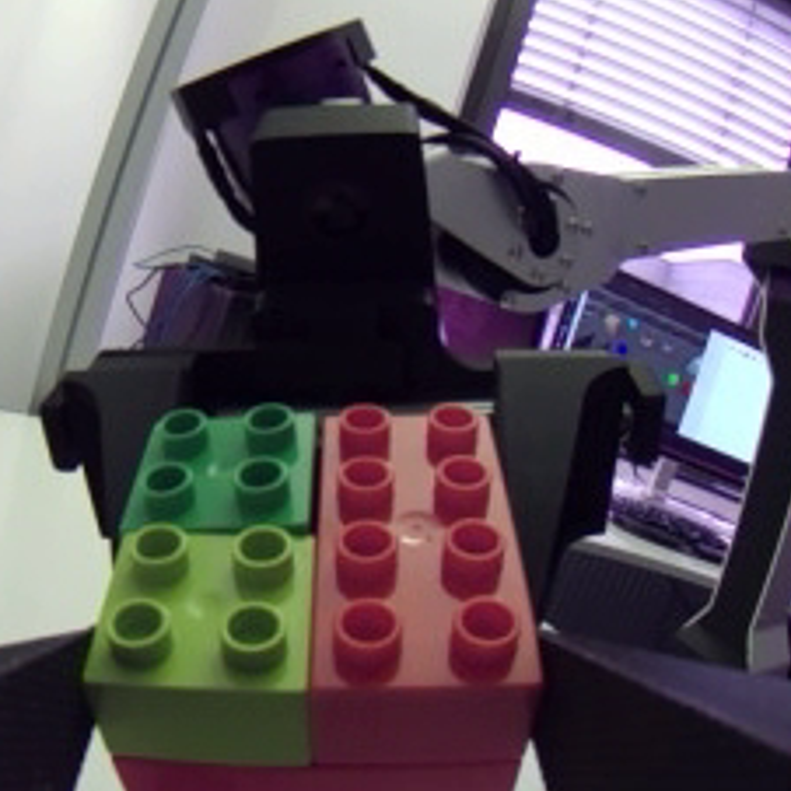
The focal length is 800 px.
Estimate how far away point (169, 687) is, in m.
0.10
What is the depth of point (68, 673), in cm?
10.3
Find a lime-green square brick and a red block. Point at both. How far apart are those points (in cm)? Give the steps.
Lime-green square brick: at (194, 673), depth: about 10.7 cm
Red block: at (421, 659), depth: about 10.7 cm
Difference across the image: about 3.2 cm
Depth difference = 10.7 - 10.7 = 0.0 cm
Straight-line distance = sqrt(difference across the image^2 + depth difference^2) = sqrt(3.2^2 + 0.0^2) = 3.2 cm
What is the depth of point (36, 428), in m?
0.95
